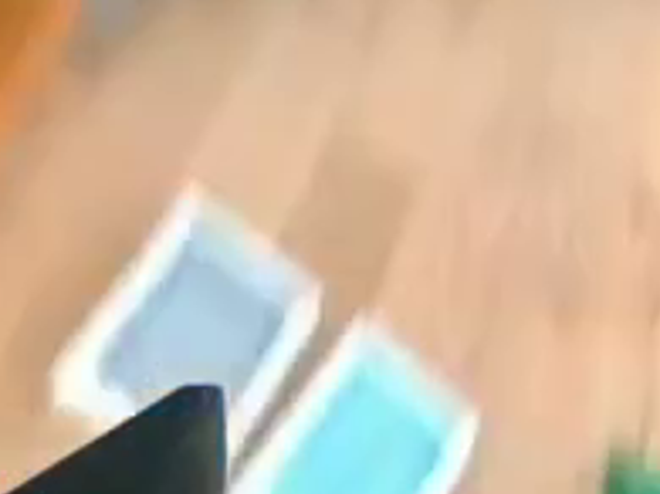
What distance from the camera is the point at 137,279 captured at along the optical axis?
39.5cm

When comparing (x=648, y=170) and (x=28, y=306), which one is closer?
(x=28, y=306)

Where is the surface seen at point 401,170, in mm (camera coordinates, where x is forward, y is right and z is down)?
(492, 32, -34)

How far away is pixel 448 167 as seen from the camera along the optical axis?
19.92 inches

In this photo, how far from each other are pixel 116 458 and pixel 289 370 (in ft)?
1.10

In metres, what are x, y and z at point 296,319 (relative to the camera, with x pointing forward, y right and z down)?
(0.416, -0.012, 0.027)

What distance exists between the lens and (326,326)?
17.42 inches

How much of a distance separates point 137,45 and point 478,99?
17.0 cm

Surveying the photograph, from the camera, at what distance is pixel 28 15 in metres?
0.37

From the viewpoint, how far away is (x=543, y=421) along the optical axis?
471 mm

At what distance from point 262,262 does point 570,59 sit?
0.788 feet

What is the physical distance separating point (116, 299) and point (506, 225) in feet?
0.65

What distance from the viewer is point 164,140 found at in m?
0.45

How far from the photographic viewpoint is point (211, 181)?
1.466ft

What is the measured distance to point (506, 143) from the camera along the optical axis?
528mm

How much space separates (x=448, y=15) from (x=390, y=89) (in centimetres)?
6.5

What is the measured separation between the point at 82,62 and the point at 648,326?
0.29 meters

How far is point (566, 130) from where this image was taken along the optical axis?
1.807ft

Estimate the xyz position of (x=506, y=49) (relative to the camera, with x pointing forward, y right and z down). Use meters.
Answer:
(0.555, 0.090, -0.101)
